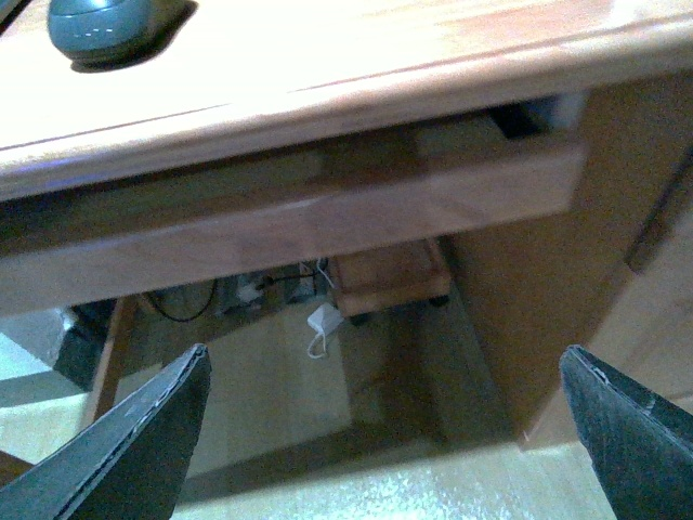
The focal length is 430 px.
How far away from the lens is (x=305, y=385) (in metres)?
0.912

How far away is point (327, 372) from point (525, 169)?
740 millimetres

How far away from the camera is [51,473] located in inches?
2.47

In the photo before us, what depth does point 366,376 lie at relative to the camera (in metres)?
0.904

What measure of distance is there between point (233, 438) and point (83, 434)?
869 mm

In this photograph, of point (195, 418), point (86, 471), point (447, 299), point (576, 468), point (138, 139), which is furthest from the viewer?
point (447, 299)

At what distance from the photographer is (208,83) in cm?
22.4

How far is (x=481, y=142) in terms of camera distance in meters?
0.263

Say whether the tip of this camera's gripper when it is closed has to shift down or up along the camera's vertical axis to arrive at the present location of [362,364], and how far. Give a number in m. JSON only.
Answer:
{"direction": "down", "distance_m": 0.189}

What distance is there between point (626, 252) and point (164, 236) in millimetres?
367

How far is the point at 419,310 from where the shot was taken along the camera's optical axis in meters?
0.981

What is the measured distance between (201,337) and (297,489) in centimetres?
41.4

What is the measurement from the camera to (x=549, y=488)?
72.9 cm

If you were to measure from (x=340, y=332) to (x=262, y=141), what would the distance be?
792 millimetres

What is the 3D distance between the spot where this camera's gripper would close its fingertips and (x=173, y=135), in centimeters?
15.9

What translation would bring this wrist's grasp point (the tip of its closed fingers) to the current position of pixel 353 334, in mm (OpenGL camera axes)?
(7, -132, -866)

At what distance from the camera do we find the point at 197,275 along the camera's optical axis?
0.269 m

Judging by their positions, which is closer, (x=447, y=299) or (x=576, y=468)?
(x=576, y=468)

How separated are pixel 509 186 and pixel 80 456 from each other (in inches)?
9.91

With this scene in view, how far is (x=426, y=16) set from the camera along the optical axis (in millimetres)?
252

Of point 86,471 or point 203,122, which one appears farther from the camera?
point 203,122

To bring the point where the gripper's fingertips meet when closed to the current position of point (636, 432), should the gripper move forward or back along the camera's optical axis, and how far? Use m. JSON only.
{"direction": "back", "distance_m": 0.023}

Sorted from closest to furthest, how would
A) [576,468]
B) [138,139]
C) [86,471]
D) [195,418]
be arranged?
[86,471], [195,418], [138,139], [576,468]

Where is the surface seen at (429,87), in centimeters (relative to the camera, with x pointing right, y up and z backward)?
(4.0, 8.6, -20.7)

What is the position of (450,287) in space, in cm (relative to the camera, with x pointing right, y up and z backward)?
(24.2, -5.2, -100.2)

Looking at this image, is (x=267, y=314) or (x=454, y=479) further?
(x=267, y=314)

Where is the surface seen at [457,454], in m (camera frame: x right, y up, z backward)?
(0.204, -0.348, -0.790)
